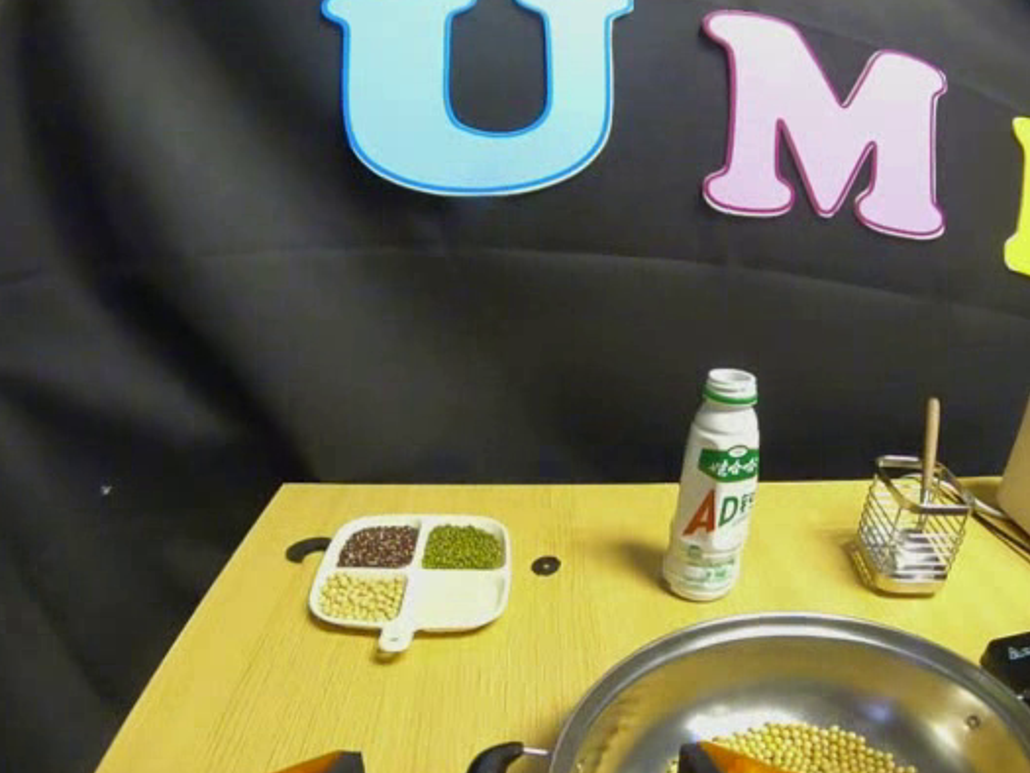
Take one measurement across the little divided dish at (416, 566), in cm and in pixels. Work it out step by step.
Real size ≈ 15.8 cm
Opposite edges: (312, 583), (509, 583)
Size in the image = 509 - 312 = 197 px
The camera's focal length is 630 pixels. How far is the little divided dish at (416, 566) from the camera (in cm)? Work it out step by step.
Depth = focal length * real size / size in the image = 630 * 15.8 / 197 = 50.5 cm
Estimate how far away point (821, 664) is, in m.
0.337
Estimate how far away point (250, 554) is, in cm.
54.0
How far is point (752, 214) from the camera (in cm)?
62.1
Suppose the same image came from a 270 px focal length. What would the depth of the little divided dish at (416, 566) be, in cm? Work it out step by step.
Depth = focal length * real size / size in the image = 270 * 15.8 / 197 = 21.7 cm
